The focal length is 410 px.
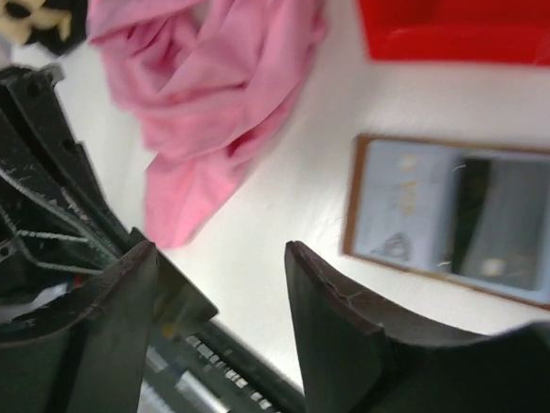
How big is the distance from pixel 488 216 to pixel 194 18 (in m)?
0.326

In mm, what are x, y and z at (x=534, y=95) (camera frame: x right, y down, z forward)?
(165, -72, 284)

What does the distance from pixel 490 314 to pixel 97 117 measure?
1.613ft

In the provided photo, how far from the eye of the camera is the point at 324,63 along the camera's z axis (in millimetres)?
355

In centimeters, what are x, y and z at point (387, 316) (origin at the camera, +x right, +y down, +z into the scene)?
(2.1, 2.1, 8.3)

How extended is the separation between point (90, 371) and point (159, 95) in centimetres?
34.2

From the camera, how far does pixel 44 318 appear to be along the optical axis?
0.242 ft

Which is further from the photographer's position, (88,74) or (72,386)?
(88,74)

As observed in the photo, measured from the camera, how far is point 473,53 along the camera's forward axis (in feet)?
0.891

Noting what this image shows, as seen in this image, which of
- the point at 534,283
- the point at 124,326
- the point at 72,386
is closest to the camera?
the point at 72,386

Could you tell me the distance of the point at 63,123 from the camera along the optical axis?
20.3 cm

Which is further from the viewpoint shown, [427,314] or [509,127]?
[427,314]

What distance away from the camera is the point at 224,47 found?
0.346 metres

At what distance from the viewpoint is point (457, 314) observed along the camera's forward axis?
0.323 meters

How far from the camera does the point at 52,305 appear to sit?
0.083 metres

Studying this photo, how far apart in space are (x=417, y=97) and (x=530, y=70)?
69 mm

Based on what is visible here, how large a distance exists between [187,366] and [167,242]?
0.497 feet

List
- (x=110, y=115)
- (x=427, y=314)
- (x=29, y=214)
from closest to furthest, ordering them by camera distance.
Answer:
(x=29, y=214)
(x=427, y=314)
(x=110, y=115)

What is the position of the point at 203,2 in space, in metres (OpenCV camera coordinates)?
(-0.073, -0.207, 0.405)

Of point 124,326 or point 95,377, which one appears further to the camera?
point 124,326

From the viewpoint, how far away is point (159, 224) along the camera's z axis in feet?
1.552

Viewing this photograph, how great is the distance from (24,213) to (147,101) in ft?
0.804

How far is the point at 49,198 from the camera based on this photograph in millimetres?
188
